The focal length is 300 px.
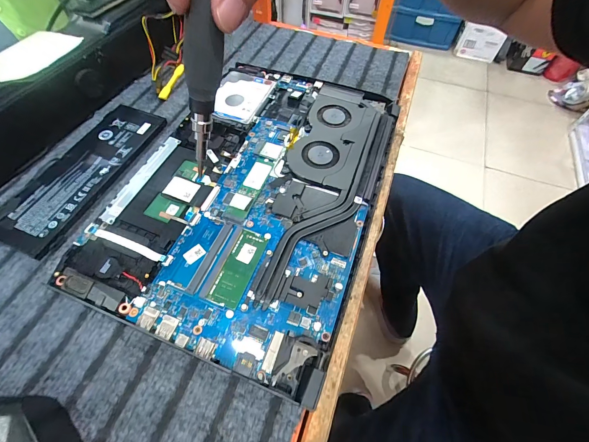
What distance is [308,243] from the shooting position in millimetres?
278

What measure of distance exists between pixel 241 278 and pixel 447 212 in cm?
49.6

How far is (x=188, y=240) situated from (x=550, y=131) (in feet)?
6.36

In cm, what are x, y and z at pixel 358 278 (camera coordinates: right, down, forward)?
(6.0, 5.3, 28.5)

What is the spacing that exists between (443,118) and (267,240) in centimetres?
160.9

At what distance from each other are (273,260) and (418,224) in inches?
16.87

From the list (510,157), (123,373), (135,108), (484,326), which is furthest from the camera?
(510,157)

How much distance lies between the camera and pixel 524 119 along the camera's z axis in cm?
157.0

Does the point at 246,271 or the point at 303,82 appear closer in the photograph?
the point at 246,271

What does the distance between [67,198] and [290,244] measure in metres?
0.24

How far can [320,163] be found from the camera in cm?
32.5

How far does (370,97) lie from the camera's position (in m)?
0.39

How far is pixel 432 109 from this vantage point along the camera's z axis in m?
1.58

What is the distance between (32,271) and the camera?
0.27 meters

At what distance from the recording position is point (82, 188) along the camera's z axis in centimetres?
31.0

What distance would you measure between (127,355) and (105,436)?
5.2 centimetres

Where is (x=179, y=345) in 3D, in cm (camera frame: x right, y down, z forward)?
(-8.8, 9.4, 22.9)

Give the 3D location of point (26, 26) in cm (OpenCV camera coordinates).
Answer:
(-98.3, -71.5, 102.2)

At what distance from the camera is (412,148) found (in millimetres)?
1455

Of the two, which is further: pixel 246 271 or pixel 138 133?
pixel 138 133

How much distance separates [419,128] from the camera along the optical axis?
148.4cm

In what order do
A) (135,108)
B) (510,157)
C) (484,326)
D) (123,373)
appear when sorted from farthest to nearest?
(510,157)
(135,108)
(484,326)
(123,373)

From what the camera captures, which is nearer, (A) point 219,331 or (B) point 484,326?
(A) point 219,331
